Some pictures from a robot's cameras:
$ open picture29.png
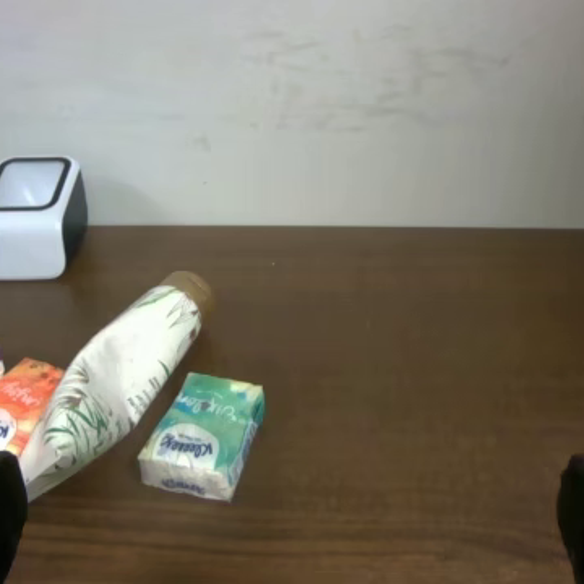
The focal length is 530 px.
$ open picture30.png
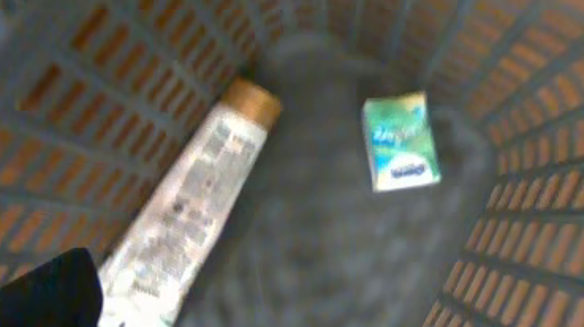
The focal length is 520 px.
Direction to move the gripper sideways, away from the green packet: left.
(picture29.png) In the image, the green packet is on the left.
